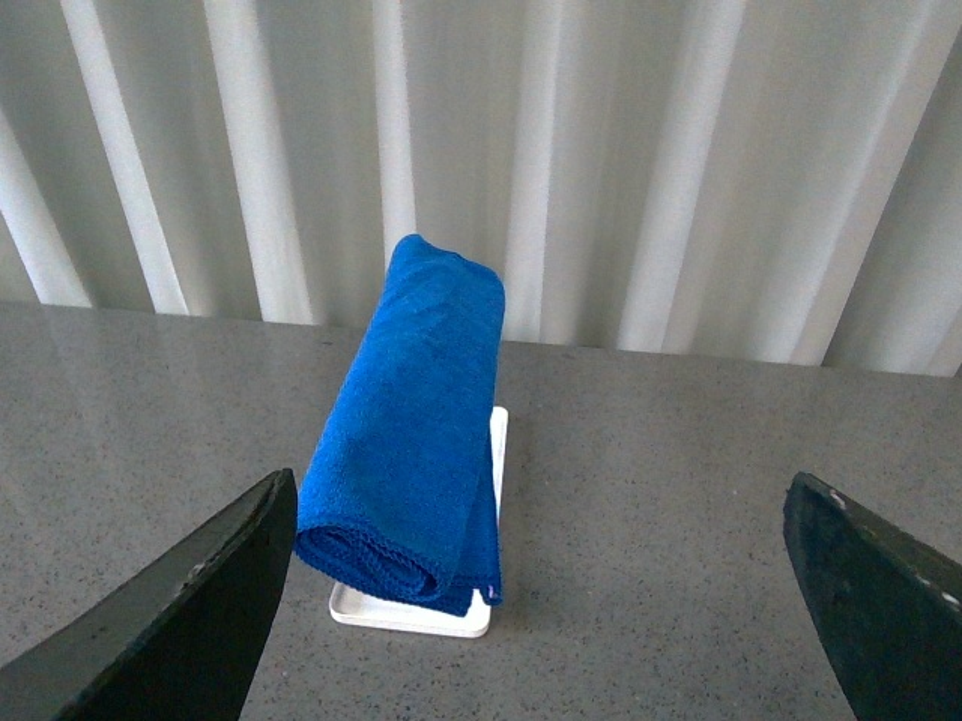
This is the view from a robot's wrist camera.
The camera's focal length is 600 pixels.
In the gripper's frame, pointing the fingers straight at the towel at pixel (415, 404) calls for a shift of 4.5 centimeters left and 11.5 centimeters down.
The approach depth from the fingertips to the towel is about 20.2 centimeters.
